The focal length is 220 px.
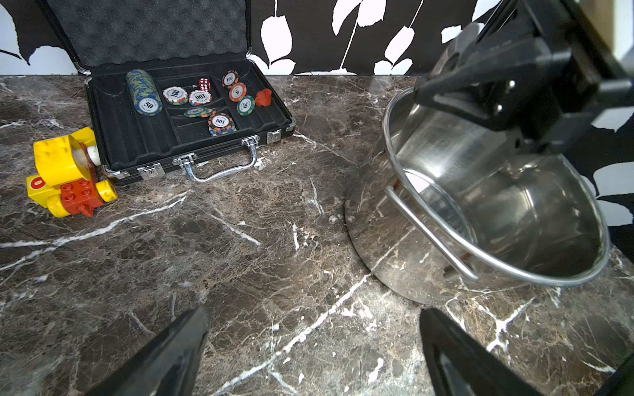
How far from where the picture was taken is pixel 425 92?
19.0cm

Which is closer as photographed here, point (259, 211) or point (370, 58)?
point (259, 211)

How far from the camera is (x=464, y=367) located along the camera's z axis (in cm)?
6.8

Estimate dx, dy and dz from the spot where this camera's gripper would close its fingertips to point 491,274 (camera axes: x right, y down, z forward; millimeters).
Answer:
(160, 18, 102)

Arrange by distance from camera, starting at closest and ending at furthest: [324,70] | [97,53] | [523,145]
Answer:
[523,145], [97,53], [324,70]

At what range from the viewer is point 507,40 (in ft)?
0.52

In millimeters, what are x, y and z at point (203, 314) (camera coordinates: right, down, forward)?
(-47, 49, 96)

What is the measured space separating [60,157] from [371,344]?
42.7 cm

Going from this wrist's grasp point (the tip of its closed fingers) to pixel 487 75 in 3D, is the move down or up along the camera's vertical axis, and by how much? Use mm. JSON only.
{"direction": "up", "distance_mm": 130}

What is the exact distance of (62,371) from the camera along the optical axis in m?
0.21

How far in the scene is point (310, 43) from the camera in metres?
0.55

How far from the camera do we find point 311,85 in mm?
550

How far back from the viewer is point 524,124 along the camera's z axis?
0.572 feet

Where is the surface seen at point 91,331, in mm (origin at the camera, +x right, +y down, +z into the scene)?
(-232, 138, 234)

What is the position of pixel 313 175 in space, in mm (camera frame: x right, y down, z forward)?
(4, -29, 407)

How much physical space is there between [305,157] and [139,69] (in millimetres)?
316

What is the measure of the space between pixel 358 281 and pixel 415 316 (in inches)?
3.55

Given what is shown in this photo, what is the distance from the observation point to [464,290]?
242mm

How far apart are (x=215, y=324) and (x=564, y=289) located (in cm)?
57.9

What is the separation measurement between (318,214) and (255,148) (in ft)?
0.49

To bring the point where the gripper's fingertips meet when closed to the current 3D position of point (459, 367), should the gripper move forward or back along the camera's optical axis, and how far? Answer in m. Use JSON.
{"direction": "back", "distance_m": 0.024}

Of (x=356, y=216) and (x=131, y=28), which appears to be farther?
(x=131, y=28)

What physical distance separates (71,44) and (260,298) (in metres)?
0.46

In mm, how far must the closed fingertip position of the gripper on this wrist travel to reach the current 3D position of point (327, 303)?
223

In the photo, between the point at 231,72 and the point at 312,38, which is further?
the point at 312,38

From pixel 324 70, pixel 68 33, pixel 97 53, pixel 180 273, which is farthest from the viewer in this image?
pixel 324 70

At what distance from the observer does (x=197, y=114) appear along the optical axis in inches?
14.96
